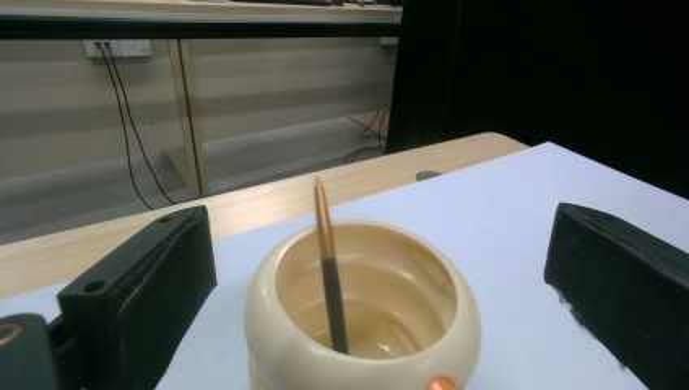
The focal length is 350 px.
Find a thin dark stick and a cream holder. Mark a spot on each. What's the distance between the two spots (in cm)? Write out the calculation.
Thin dark stick: pixel (329, 264), depth: about 16.8 cm
Cream holder: pixel (411, 320), depth: about 19.5 cm
Difference in the image plane: about 5.8 cm
Depth difference = 19.5 - 16.8 = 2.7 cm
Straight-line distance = sqrt(difference in the image plane^2 + depth difference^2) = sqrt(5.8^2 + 2.7^2) = 6.4 cm
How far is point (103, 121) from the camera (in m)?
1.12
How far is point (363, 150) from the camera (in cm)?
205.0
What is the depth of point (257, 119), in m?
1.48
